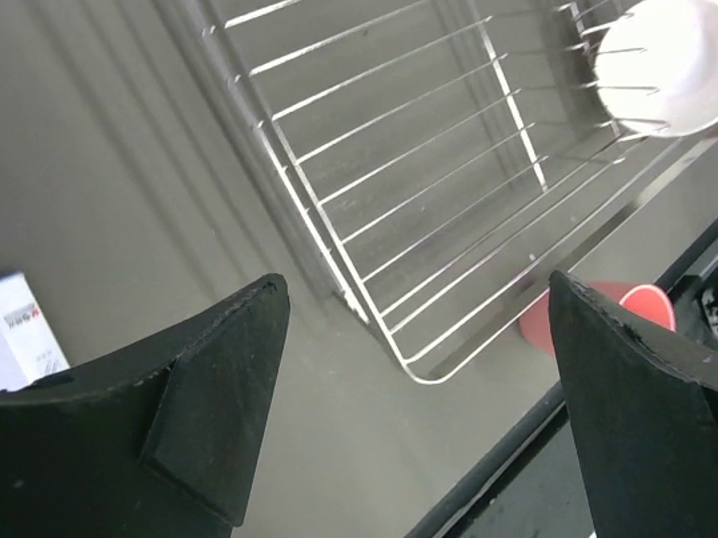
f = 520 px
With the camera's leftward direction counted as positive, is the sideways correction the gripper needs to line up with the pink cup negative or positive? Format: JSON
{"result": "negative"}
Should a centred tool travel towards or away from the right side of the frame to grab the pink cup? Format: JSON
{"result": "towards"}
